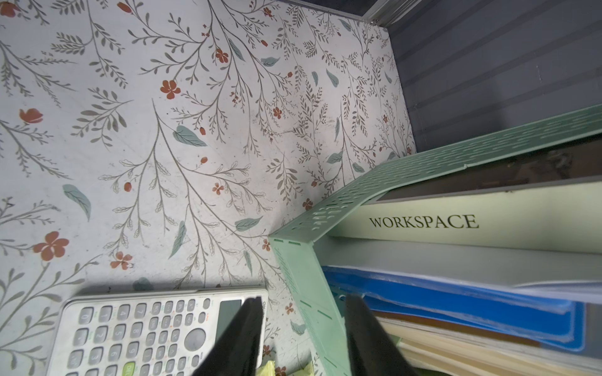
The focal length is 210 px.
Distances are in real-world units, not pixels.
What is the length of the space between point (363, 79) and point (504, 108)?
25.9 centimetres

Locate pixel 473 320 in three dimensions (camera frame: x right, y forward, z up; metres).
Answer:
(0.110, 0.134, -0.079)

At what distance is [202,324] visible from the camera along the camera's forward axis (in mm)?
204

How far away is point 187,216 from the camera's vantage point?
0.723 ft

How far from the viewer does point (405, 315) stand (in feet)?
0.678

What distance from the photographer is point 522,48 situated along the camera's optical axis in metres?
0.353

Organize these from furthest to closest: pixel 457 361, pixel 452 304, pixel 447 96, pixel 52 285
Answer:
pixel 447 96
pixel 457 361
pixel 52 285
pixel 452 304

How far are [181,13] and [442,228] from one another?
0.339 metres

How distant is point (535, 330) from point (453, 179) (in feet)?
0.372

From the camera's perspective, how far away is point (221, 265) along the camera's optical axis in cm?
23.3

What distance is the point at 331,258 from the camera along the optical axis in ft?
0.829

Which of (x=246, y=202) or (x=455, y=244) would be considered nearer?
(x=455, y=244)

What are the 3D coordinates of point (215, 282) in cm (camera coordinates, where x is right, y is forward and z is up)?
(-9.2, 22.8, -9.6)

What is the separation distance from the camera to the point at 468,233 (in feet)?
0.533

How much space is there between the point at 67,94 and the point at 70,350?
192 millimetres

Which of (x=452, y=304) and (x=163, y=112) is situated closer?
(x=452, y=304)

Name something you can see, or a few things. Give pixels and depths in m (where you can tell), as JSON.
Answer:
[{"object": "mint green file organiser", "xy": [313, 221]}, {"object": "white calculator", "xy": [146, 332], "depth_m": 0.182}]

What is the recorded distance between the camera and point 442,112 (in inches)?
18.21
